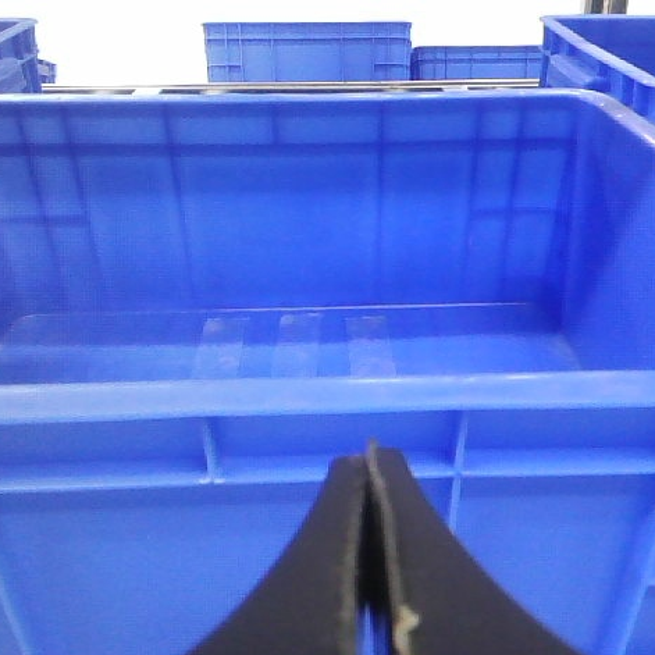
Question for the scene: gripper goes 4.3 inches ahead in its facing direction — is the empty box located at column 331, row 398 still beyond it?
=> nope
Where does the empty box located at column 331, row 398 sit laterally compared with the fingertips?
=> left 0.3 inches
